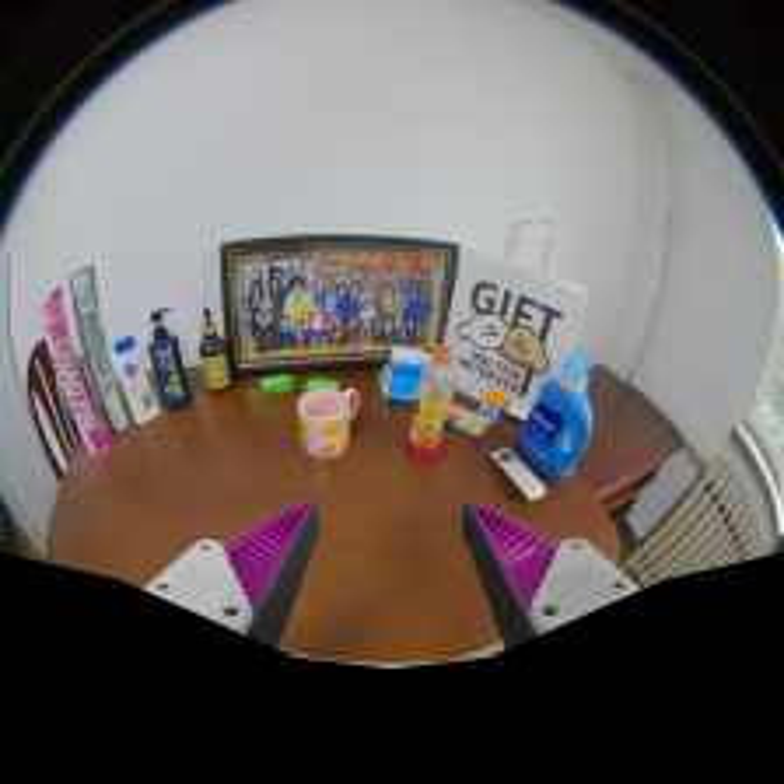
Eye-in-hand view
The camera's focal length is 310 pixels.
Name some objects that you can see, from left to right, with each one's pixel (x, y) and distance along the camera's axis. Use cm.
dark blue pump bottle: [166, 355]; 52.9 cm
yellow black pump bottle: [215, 365]; 63.2 cm
green small packet: [271, 386]; 69.1 cm
framed group photo: [309, 302]; 72.4 cm
pink mug: [323, 418]; 49.6 cm
blue tissue pack: [400, 383]; 69.9 cm
orange drink bottle: [435, 390]; 49.1 cm
white gift bag: [509, 327]; 64.0 cm
white remote control: [512, 467]; 54.5 cm
blue detergent bottle: [554, 435]; 52.5 cm

